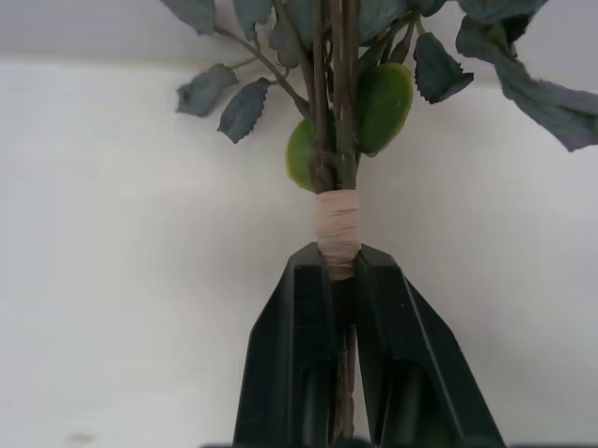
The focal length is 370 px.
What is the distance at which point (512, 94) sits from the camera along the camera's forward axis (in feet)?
0.301

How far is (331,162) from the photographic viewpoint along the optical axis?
0.092m

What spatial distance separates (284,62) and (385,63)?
0.100 feet

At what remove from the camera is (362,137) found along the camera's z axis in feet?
0.307

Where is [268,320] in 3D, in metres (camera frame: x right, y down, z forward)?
(-0.006, 0.018, 0.069)

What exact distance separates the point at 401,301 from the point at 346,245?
23 millimetres

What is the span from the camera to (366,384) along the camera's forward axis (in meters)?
0.074

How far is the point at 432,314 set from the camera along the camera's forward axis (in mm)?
69

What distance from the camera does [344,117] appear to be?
3.58 inches

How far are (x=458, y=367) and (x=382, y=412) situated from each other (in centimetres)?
1.6

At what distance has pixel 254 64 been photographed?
14.2 centimetres

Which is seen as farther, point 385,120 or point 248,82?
point 248,82

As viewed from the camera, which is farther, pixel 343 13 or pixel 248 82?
pixel 248 82

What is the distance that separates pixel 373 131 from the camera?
3.65 inches

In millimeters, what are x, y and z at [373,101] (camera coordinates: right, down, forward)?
(19, -31, 92)

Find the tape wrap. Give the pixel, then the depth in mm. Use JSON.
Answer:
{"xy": [338, 219], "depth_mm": 89}

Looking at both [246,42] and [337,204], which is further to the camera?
[246,42]
